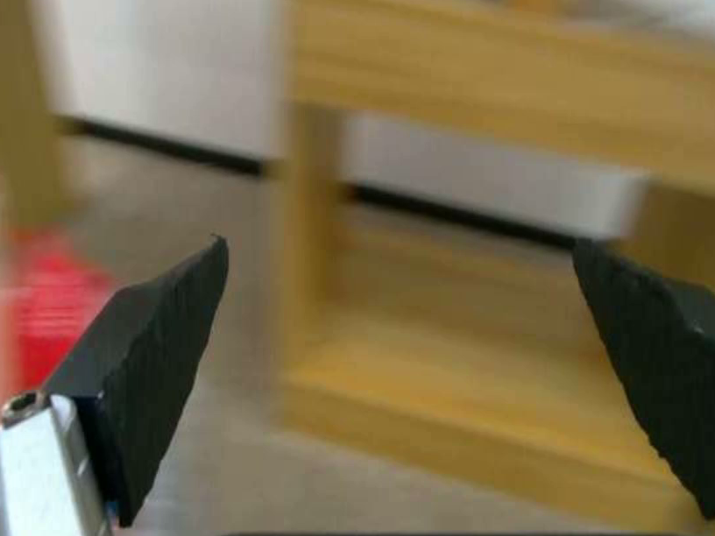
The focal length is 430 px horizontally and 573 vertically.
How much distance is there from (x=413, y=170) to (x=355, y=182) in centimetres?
15.9

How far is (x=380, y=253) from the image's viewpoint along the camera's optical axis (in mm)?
837

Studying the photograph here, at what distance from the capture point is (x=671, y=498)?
54.2 centimetres

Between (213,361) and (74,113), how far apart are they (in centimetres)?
90.6

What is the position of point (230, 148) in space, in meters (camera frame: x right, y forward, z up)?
(-0.357, 1.187, 0.252)

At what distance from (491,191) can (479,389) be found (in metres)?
0.569

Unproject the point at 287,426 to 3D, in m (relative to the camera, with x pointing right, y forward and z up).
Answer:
(-0.105, 0.646, -0.180)

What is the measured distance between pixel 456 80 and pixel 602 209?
0.822m

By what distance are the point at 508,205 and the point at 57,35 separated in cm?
127.7

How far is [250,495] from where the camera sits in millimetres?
584

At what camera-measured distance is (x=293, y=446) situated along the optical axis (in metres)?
0.641

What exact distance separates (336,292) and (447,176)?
48.7 centimetres

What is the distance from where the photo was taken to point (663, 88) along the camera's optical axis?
1.196ft

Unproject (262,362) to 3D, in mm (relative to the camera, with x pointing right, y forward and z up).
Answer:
(-167, 750, -124)

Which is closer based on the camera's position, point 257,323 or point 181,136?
point 257,323

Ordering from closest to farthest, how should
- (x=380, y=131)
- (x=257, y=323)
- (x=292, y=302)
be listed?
(x=292, y=302) → (x=257, y=323) → (x=380, y=131)

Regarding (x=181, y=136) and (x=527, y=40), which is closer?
(x=527, y=40)

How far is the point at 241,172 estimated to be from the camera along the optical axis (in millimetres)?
1213

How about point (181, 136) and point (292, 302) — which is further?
point (181, 136)

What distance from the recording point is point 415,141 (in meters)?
1.069

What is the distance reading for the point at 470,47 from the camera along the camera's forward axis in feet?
1.269

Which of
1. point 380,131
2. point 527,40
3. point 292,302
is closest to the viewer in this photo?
point 527,40

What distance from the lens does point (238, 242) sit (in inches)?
39.24
